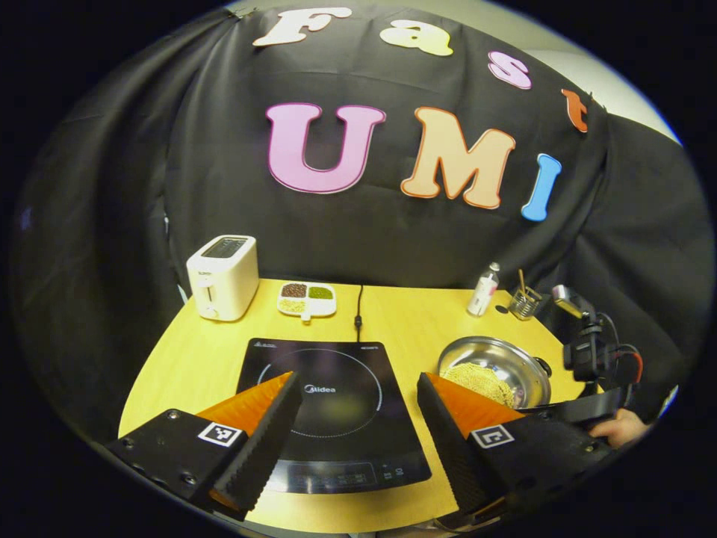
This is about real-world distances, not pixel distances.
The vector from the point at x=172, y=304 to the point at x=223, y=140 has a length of 0.648 metres.
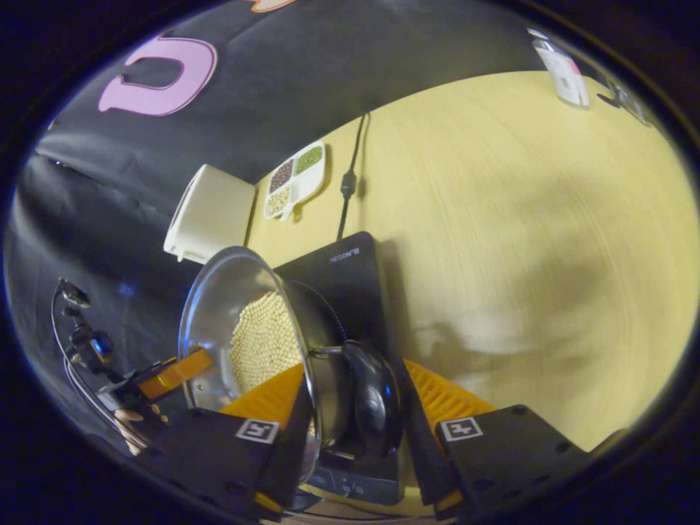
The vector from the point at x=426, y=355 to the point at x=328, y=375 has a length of 0.112 metres.
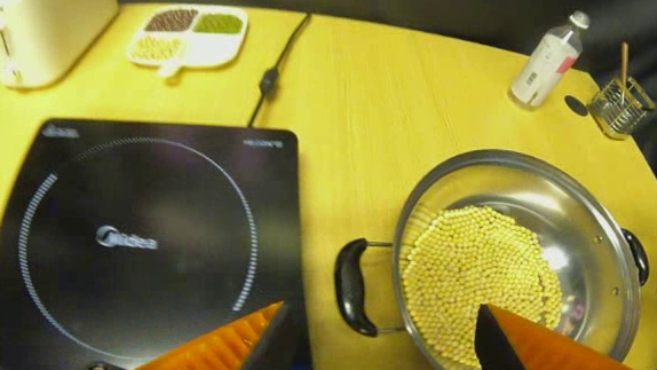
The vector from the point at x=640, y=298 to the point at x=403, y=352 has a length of 0.221 metres.
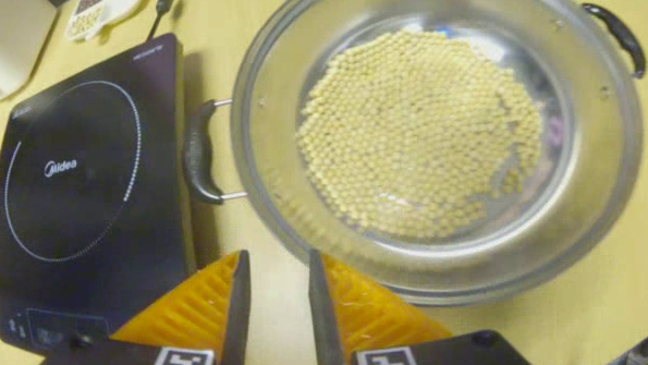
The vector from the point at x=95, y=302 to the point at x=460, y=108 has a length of 0.327 metres.
